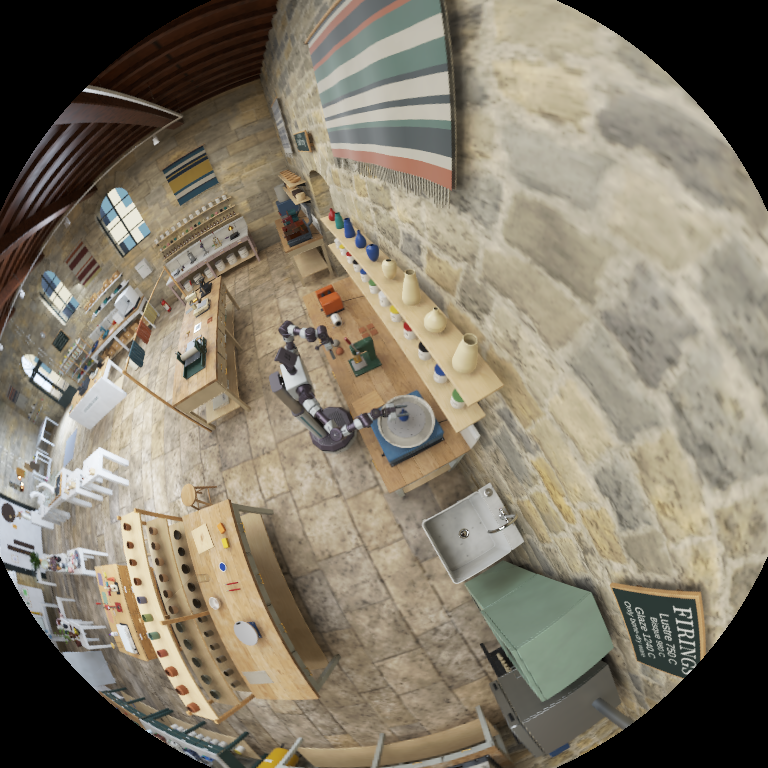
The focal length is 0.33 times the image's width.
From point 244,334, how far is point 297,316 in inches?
42.48

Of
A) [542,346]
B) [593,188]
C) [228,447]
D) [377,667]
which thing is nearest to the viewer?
[593,188]

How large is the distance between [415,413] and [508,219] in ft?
4.678

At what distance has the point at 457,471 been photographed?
2562 mm

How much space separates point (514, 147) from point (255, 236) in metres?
7.062

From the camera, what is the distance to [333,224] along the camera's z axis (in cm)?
206.1

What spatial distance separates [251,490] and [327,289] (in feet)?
8.659

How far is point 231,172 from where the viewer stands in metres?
3.692

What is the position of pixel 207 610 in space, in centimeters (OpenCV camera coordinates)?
(-171.7, 220.4, 131.2)

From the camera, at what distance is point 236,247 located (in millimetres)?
5332

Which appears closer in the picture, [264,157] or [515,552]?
[515,552]

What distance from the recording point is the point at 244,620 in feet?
3.996

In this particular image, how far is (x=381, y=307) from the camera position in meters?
1.865

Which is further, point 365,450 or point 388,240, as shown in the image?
point 365,450

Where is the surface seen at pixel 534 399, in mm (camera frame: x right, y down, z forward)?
(632, 65, 936)

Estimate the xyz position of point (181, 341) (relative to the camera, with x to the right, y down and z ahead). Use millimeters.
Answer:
(-3099, -650, 2981)

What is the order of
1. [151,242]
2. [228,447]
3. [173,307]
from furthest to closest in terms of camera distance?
[173,307], [151,242], [228,447]

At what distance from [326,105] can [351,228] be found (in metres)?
1.081

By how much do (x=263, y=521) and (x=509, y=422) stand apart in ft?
9.276

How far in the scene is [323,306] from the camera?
2575 mm

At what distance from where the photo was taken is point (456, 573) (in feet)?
5.057

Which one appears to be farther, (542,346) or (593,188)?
(542,346)

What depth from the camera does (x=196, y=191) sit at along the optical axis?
11.599 ft
